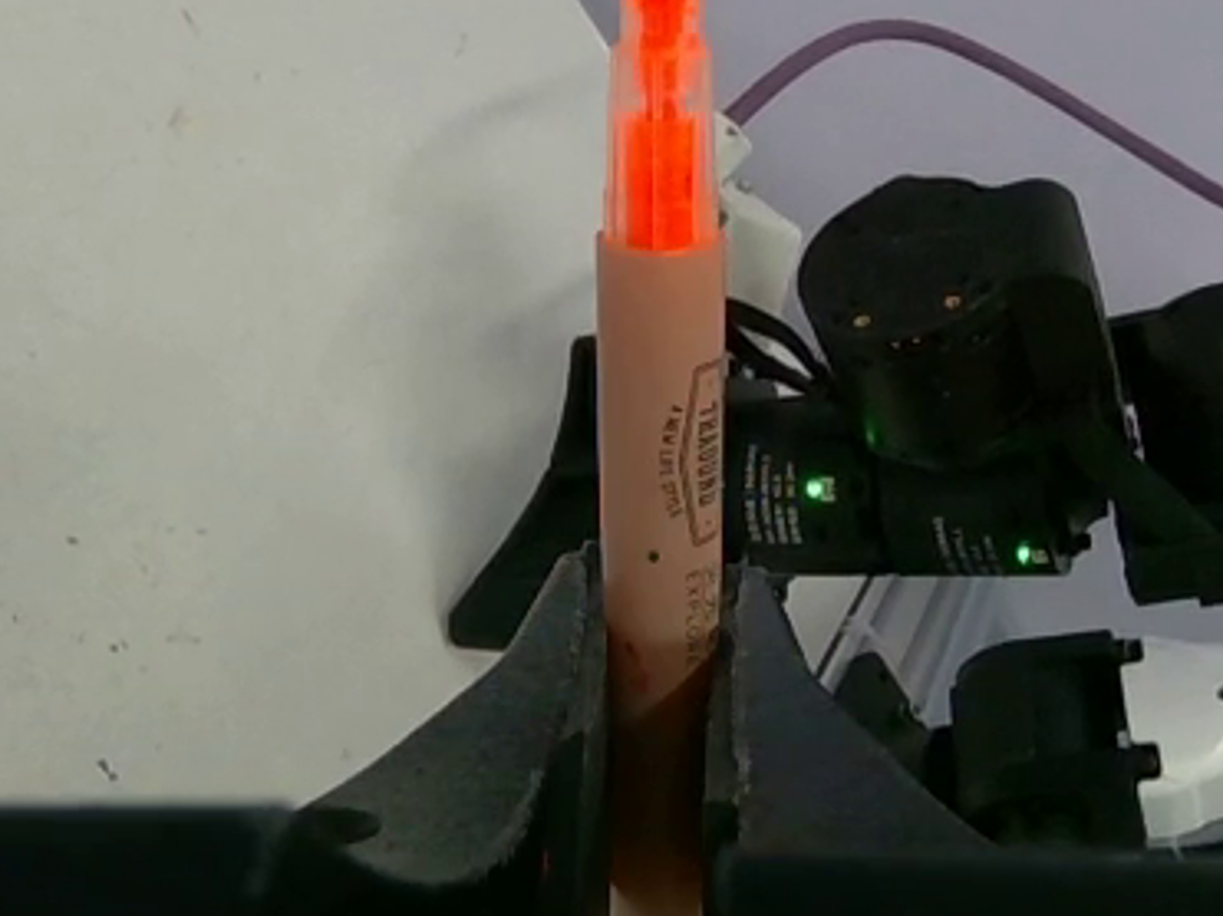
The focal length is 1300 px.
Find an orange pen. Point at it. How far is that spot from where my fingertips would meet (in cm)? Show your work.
Where the fingertips would meet: pixel (682, 590), depth ≈ 14.9 cm
Orange pen: pixel (660, 245), depth ≈ 10.4 cm
Ahead = object depth - fingertip depth = 10.4 - 14.9 = -4.5 cm
Right of the fingertips ≈ 0.0 cm
Down from the fingertips ≈ -3.3 cm
Distance = √(ahead² + right² + down²) = √((-4.5)² + 0.0² + (-3.3)²) = 5.6 cm
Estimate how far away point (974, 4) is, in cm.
68.3
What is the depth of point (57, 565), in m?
0.35
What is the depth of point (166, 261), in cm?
41.6
